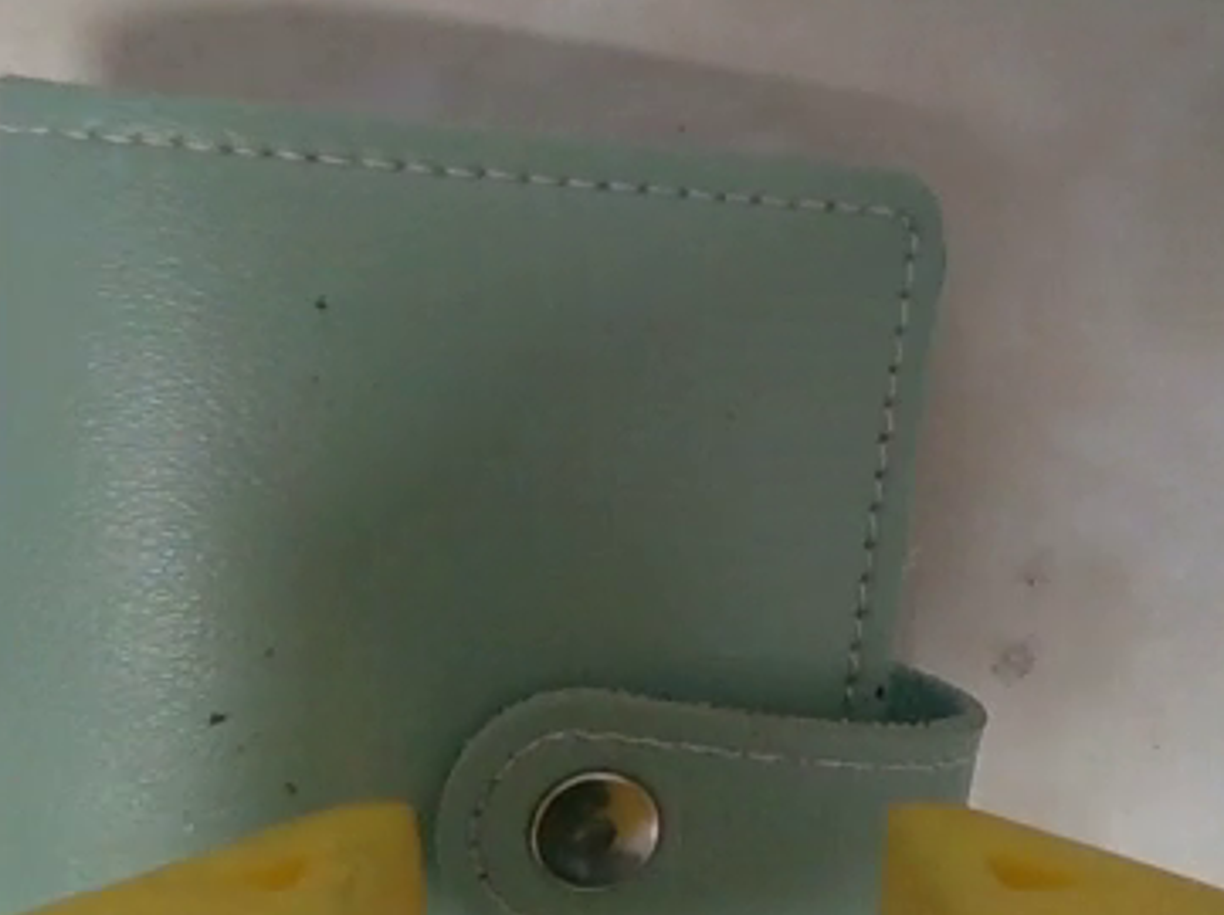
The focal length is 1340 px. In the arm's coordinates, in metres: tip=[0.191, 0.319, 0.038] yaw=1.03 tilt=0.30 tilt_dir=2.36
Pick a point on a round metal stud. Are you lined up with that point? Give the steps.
Round metal stud: pixel (595, 825)
Going straight down, the gripper lands at: (646, 823)
Gap right in the image: about -0.004 m
Gap up in the image: about 0.000 m
Image right, in the arm's axes = (cos(yaw), sin(yaw)) = (cos(1.03), sin(1.03)) = (0.515, 0.857)
Image up, in the arm's axes = (-sin(yaw), cos(yaw)) = (-0.857, 0.515)
Move = gap right * image right + gap up * image up = -0.004 * (0.515, 0.857) + 0.000 * (-0.857, 0.515) = (-0.002, -0.003) m
Goal = tip + move = (0.191, 0.319) + (-0.002, -0.003) = (0.189, 0.316) m
Distance to move = sqrt((-0.002)^2 + (-0.003)^2) = 0.004 m
Lined up (within 0.02 m)? 0.004 < 0.02, so yes
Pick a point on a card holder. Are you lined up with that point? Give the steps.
Card holder: pixel (411, 455)
Going straight down, the gripper lands at: (646, 823)
Gap right in the image: about -0.016 m
Gap up in the image: about 0.027 m
Image right, in the arm's axes = (cos(yaw), sin(yaw)) = (cos(1.03), sin(1.03)) = (0.515, 0.857)
Image up, in the arm's axes = (-sin(yaw), cos(yaw)) = (-0.857, 0.515)
Move = gap right * image right + gap up * image up = -0.016 * (0.515, 0.857) + 0.027 * (-0.857, 0.515) = (-0.031, 0.000) m
Goal = tip + move = (0.191, 0.319) + (-0.031, 0.000) = (0.160, 0.319) m
Distance to move = sqrt((-0.031)^2 + 0.000^2) = 0.031 m
Lined up (within 0.02 m)? 0.031 >= 0.02, so no
